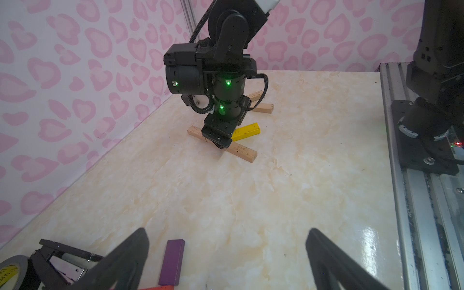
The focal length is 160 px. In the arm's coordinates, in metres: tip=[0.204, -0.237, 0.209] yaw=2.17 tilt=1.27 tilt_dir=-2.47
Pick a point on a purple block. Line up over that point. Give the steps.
Purple block: at (170, 275)
Going straight down, the gripper lands at: (256, 287)
Offset right in the picture ≈ -0.133 m
Offset up in the picture ≈ 0.016 m
Picture right, in the arm's axes = (cos(yaw), sin(yaw)) = (cos(2.17), sin(2.17)) = (-0.564, 0.826)
Picture up, in the arm's axes = (-sin(yaw), cos(yaw)) = (-0.826, -0.564)
Move = offset right * picture right + offset up * picture up = -0.133 * (-0.564, 0.826) + 0.016 * (-0.826, -0.564) = (0.062, -0.119) m
New position = tip + move = (0.204, -0.237) + (0.062, -0.119) = (0.266, -0.356) m
Length of the move = sqrt(0.062^2 + (-0.119)^2) = 0.134 m
Lined up to begin with (within 0.02 m)? 0.134 >= 0.02, so no
